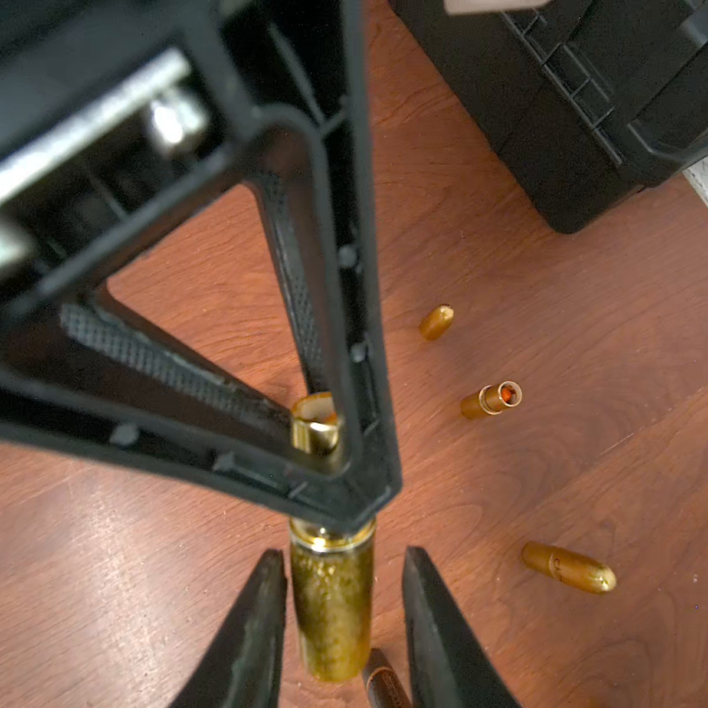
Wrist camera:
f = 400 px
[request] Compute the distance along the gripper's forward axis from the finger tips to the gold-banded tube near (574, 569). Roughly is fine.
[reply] 0.10 meters
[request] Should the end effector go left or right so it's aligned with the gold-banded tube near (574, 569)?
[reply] right
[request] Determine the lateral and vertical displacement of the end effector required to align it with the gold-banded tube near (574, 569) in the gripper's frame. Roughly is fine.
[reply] right 0.14 meters, down 0.13 meters
